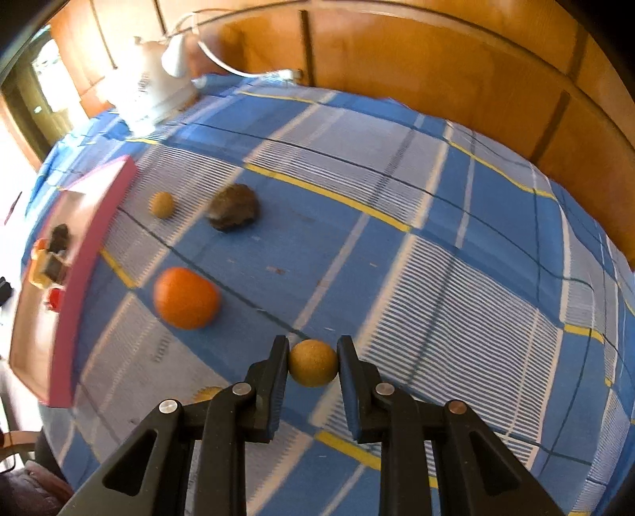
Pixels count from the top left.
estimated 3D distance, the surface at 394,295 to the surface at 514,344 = 4.3 inches.
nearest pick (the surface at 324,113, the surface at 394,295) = The surface at 394,295.
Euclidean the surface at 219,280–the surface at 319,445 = 5.1 inches.
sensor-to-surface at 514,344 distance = 5.2 inches.
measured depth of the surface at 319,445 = 4.7 inches.
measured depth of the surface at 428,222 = 7.1 inches.
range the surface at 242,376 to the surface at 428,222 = 7.0 inches.
